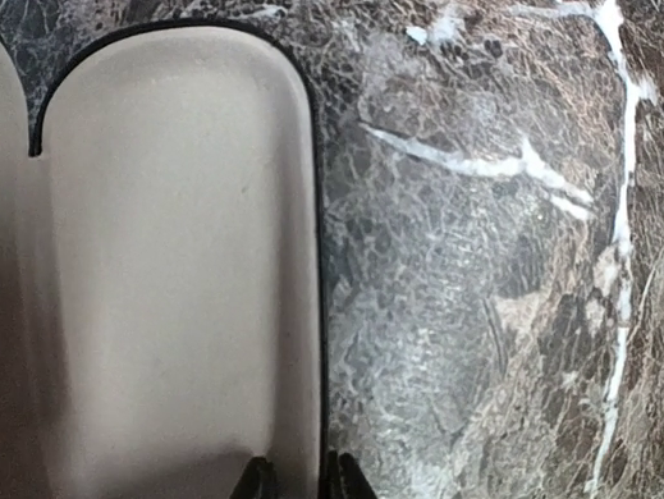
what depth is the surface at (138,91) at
8.9 cm

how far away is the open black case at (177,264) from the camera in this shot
8.8 cm

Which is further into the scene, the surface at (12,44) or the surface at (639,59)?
The surface at (639,59)

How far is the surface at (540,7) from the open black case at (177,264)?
12.7 cm

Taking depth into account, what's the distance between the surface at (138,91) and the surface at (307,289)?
5.9 cm

